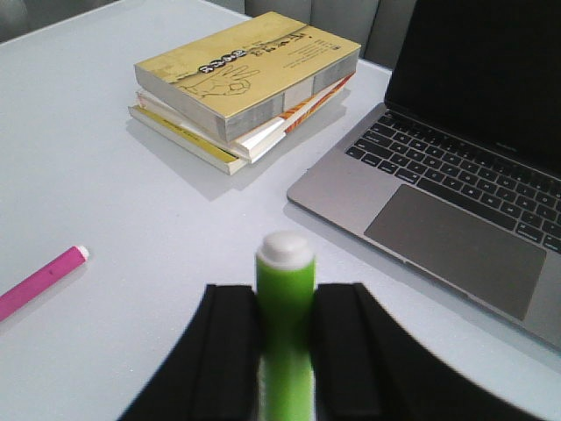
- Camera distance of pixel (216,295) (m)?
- 0.105 m, roughly.
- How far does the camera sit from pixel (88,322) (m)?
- About 0.320 m.
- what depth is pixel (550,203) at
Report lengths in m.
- Maybe 0.421 m.
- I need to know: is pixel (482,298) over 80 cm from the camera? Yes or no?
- no
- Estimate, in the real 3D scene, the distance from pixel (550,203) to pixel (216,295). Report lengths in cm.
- Straight line: 42.2 cm.
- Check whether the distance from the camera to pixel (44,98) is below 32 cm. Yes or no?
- no
